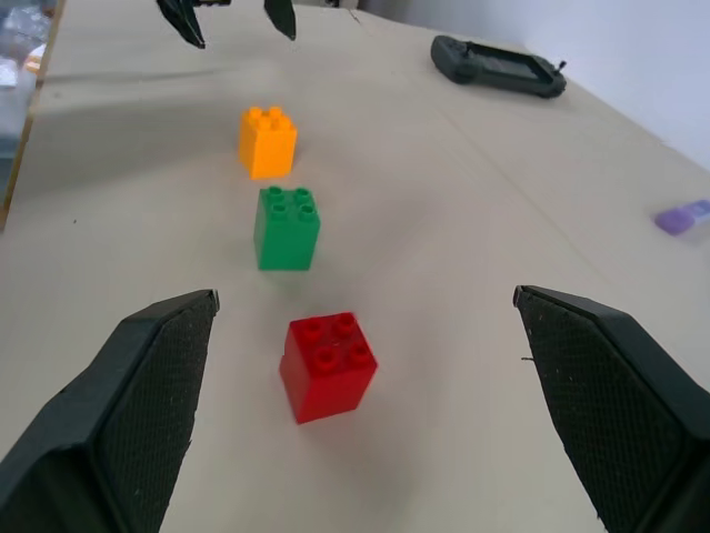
<question>Identify the one closer to the camera: point column 587, row 338 or point column 216, row 152.
[1] point column 216, row 152
[2] point column 587, row 338</question>
<answer>[2] point column 587, row 338</answer>
<question>Report the depth value at point column 185, row 319.
[1] 0.083 m
[2] 0.146 m
[3] 0.256 m</question>
<answer>[1] 0.083 m</answer>
<question>What distance is point column 647, row 501 from the camera at?
[1] 0.041 m
[2] 0.063 m
[3] 0.026 m</question>
<answer>[2] 0.063 m</answer>
